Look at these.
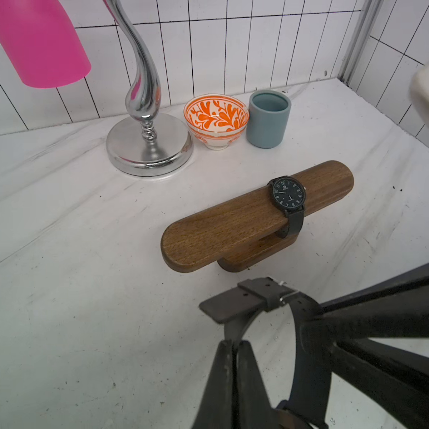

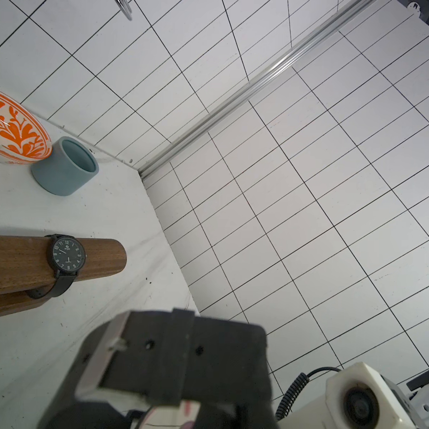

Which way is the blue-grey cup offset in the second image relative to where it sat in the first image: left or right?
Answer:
left
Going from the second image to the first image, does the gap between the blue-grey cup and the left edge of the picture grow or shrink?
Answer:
grow
